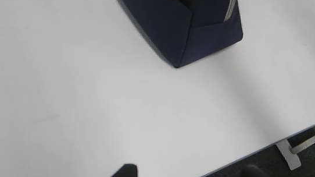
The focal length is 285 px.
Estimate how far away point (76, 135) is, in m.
0.384
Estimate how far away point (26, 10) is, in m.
0.469
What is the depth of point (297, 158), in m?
1.283
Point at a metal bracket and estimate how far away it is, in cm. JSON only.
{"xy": [296, 150], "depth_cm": 126.4}
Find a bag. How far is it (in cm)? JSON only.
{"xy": [181, 17], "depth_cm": 38.3}
